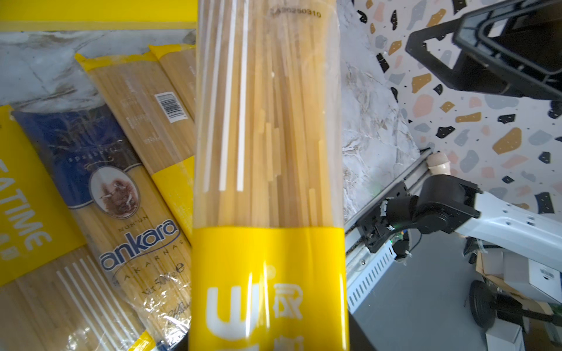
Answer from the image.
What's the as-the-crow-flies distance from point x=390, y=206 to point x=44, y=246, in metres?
0.512 m
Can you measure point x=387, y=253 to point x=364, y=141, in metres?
0.240 m
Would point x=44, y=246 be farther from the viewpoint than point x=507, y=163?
No
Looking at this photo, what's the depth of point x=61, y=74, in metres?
0.230 m
